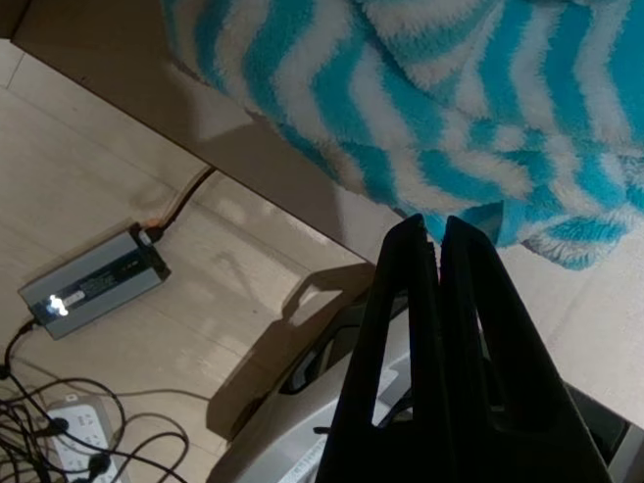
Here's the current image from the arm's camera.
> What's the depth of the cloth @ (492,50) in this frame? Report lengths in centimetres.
About 15.4 centimetres.
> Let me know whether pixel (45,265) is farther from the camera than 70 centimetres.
Yes.
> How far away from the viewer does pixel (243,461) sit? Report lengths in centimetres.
About 88.5 centimetres.
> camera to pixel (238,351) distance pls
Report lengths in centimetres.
About 108.3 centimetres.
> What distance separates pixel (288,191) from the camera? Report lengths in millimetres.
About 242 millimetres.
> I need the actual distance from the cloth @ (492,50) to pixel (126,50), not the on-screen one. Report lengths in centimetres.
About 13.4 centimetres.
